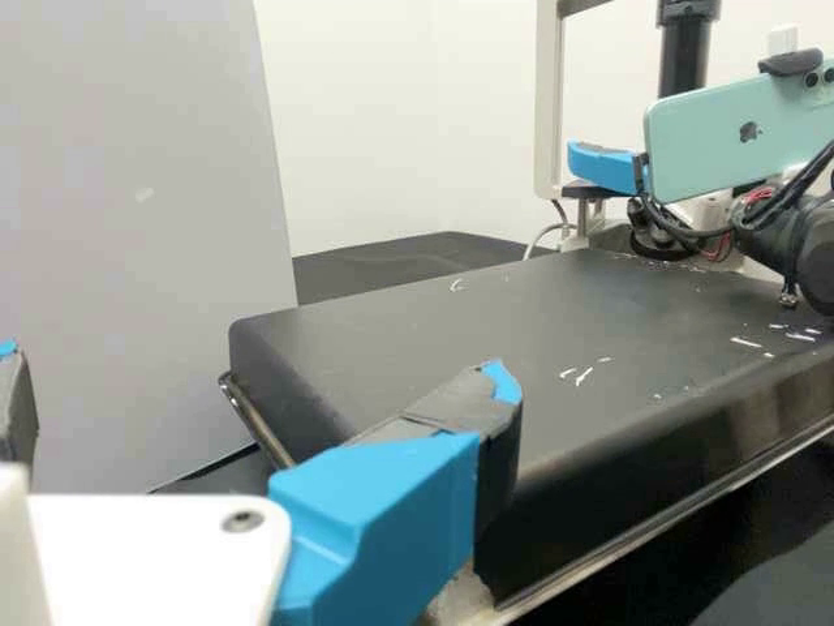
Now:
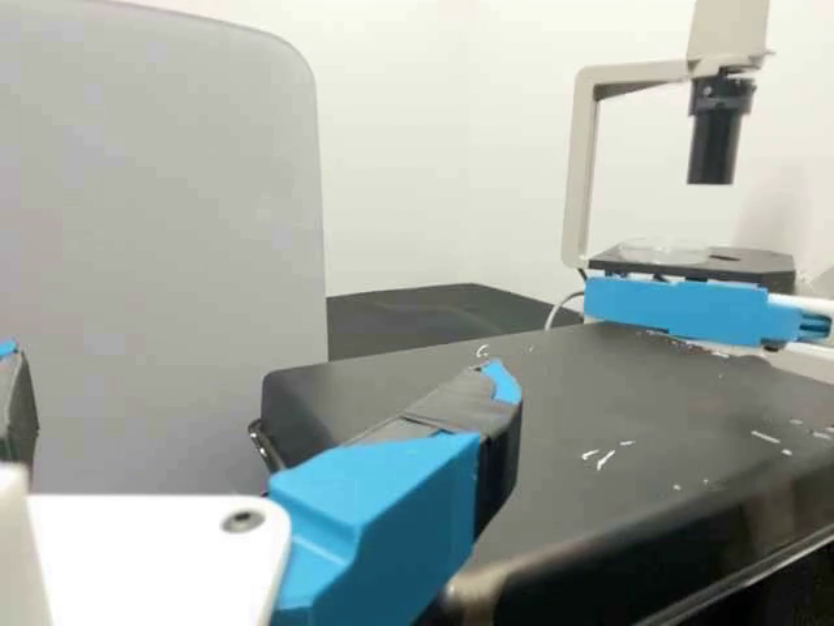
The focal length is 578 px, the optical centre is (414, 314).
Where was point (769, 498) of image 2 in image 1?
[752, 401]
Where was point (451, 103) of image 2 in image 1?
[412, 39]
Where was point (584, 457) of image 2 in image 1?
[562, 375]
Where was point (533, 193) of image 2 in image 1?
[503, 130]
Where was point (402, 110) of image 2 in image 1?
[360, 49]
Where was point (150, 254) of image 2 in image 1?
[90, 203]
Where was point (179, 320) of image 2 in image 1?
[131, 272]
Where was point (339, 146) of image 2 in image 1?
[297, 92]
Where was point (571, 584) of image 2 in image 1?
[553, 499]
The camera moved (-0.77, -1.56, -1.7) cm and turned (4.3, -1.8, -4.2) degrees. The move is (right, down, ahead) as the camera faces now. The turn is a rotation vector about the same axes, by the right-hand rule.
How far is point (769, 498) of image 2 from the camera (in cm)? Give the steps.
Same point in image 1: (752, 401)
Lens distortion: too large to triangulate
Depth by eye ≈ 29.6 cm
